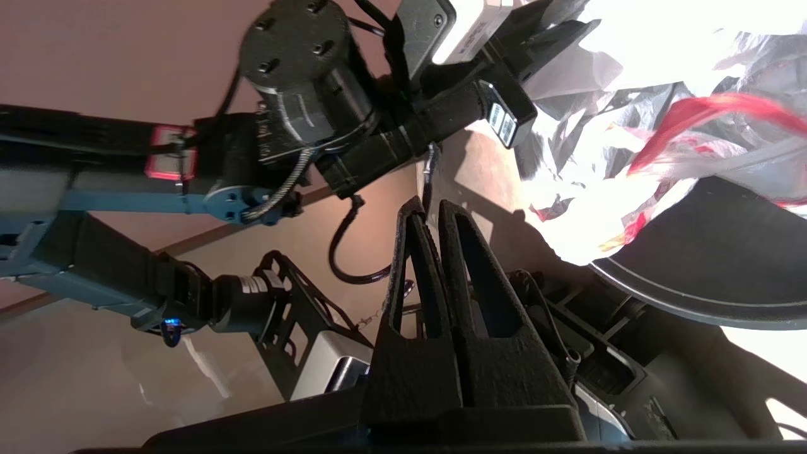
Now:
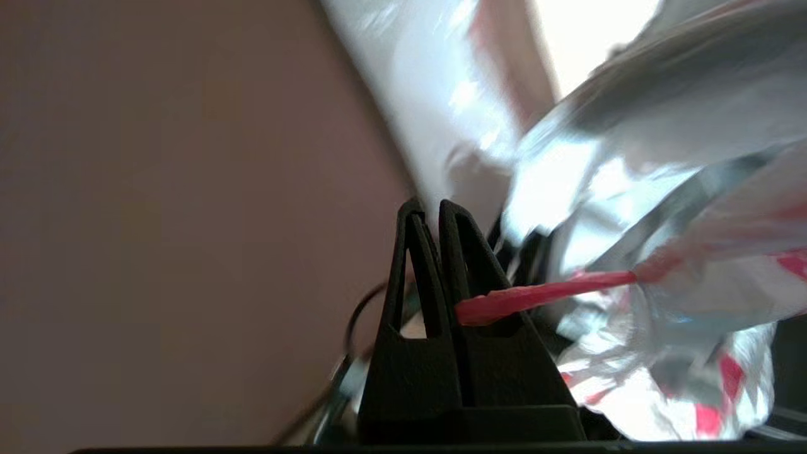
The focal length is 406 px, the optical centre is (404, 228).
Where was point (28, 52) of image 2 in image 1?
out of view
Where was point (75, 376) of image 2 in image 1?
[35, 88]
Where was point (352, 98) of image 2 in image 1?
out of view
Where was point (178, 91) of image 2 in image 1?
out of view
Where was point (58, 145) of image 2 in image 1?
out of view
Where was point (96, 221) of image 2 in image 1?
out of view
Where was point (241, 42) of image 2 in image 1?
out of view
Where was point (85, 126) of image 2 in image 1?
out of view
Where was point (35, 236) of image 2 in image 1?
out of view
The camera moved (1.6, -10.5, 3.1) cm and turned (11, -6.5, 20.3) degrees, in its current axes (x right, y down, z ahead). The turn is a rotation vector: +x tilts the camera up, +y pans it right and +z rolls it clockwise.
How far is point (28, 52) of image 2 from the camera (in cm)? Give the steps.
Same point in image 1: out of view, so can't triangulate
Estimated depth ≈ 47.2 cm
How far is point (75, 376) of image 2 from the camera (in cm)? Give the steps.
Same point in image 1: (35, 88)
Lens distortion: small
With the camera's turn undone = (35, 88) rotated by (-11, 6.5, -20.3) degrees = (106, 290)
Disparity in y = 290 - 376 = -86 px
Pixels from centre = 290 - 228 = 62 px
Depth = (focal length · move down - pixels from centre · move ahead) / disparity = (406 · (-10.5) - 62 · 3.1) / (-86) = (-4263 - 192.2) / (-86) = -4455.2 / (-86) = 51.8 cm
